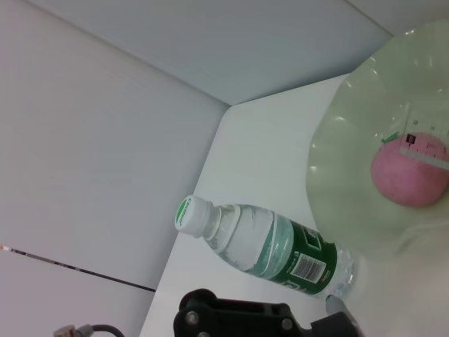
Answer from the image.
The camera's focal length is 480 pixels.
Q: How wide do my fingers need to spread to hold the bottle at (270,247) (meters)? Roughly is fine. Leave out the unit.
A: 0.06
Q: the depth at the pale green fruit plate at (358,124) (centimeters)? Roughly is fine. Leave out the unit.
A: 50
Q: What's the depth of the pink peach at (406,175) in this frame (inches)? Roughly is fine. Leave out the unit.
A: 15
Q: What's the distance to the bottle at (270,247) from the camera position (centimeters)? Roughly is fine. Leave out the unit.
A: 42
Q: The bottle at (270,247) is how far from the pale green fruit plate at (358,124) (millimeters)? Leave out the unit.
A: 167
